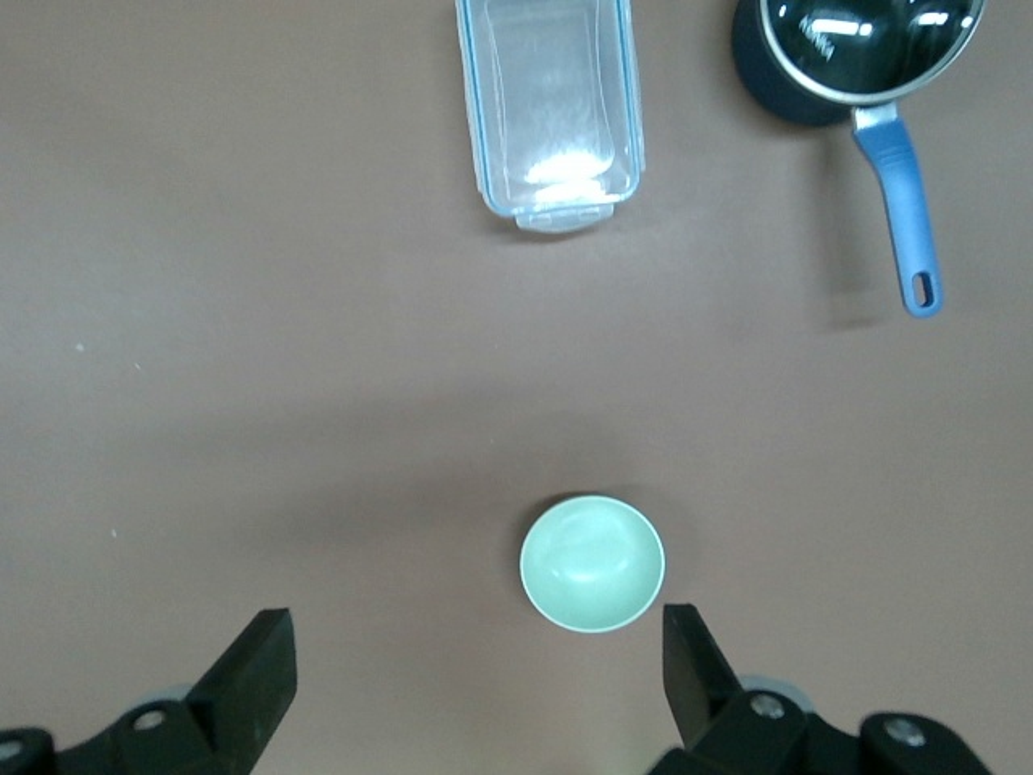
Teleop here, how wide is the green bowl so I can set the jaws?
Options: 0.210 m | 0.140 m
0.140 m
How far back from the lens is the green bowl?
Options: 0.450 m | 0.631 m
0.631 m
